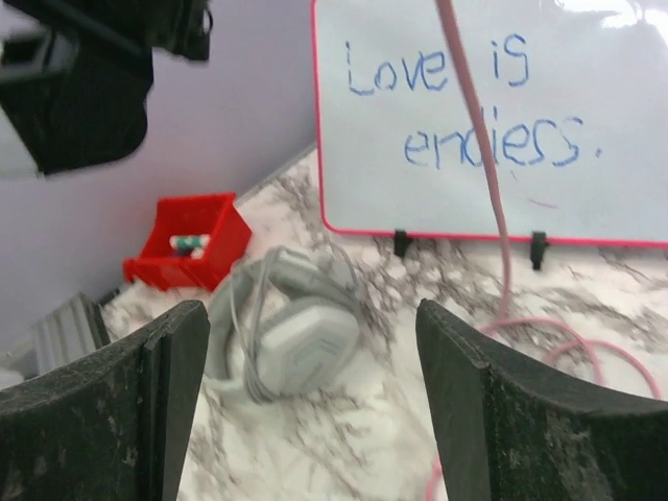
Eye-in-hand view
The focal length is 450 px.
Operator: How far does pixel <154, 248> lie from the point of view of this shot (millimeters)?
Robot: About 685 millimeters.
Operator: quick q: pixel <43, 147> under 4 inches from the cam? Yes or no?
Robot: No.
